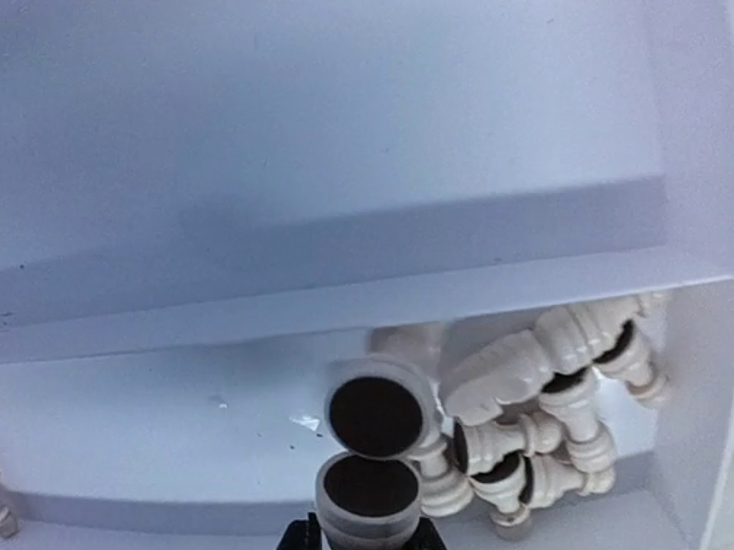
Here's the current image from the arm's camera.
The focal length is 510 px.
measured depth of the spot at column 605, row 364 ... 11.8 cm
the spot at column 209, row 25 observed depth ... 11.3 cm
the spot at column 556, row 438 depth (from camera) ... 12.9 cm
camera range to the spot at column 652, row 542 ... 11.7 cm
the spot at column 6, row 89 distance from lens ... 11.8 cm
